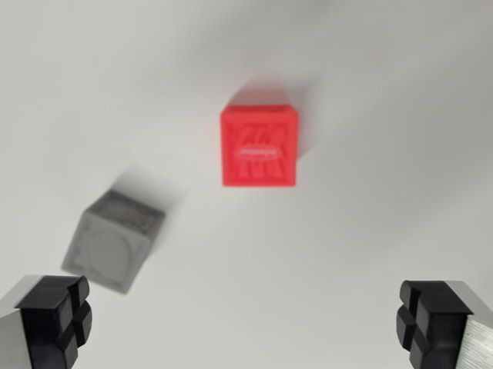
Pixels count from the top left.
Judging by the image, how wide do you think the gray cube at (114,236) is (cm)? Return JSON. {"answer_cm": 5.5}
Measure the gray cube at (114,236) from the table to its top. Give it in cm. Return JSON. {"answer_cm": 5.3}
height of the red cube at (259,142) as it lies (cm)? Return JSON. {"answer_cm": 5.3}
